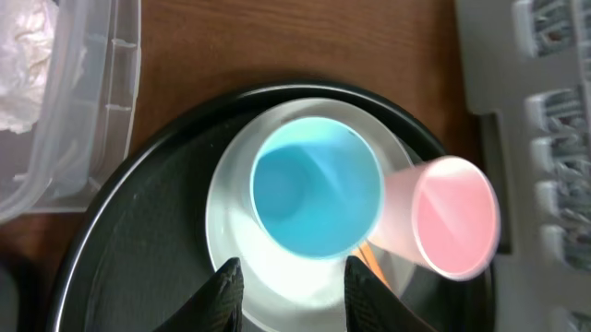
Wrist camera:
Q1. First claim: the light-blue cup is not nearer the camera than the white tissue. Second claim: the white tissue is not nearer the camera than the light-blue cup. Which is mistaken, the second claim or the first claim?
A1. The second claim

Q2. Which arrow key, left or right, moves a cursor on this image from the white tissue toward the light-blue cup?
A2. Right

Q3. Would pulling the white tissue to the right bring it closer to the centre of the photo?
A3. Yes

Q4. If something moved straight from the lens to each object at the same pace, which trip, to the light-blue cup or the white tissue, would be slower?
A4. The light-blue cup

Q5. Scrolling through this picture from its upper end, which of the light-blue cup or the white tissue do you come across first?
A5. The white tissue

